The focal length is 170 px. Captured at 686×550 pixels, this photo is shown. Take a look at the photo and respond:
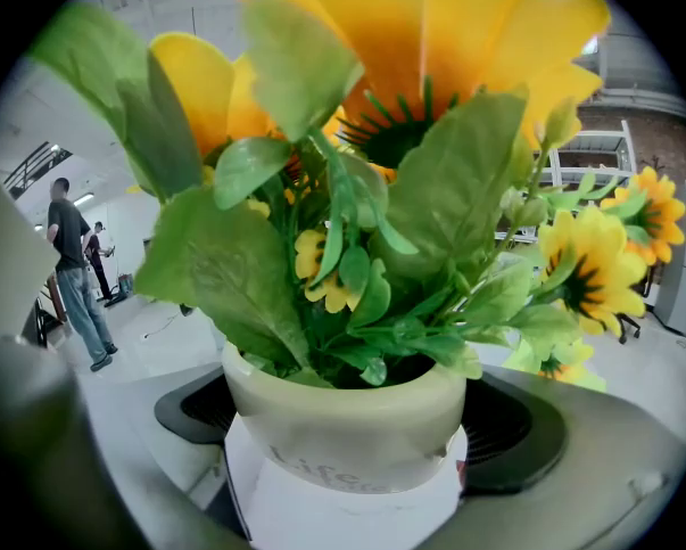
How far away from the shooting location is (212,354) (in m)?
1.051

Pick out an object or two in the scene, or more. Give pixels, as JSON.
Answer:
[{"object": "pot", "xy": [345, 434]}]

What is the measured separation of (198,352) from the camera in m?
1.069

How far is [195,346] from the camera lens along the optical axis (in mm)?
1142

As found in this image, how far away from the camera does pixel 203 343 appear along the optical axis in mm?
1193
